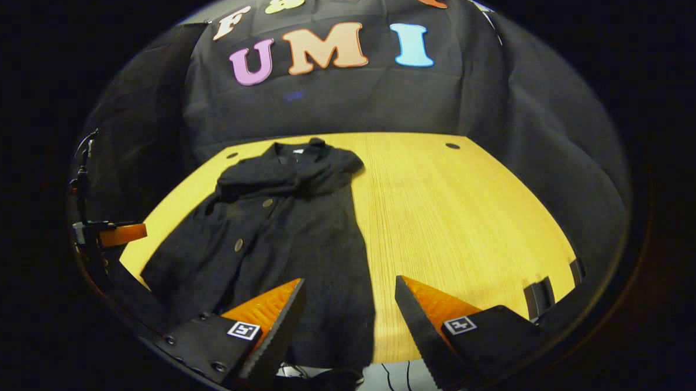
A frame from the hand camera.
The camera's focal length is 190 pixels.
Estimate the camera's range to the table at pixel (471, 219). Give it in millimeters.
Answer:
296 mm
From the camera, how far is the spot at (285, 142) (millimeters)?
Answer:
781 mm
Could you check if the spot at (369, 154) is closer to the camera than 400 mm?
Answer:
no
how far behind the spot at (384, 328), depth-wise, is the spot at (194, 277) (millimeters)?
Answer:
42 mm
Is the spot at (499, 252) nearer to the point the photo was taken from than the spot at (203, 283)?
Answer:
no
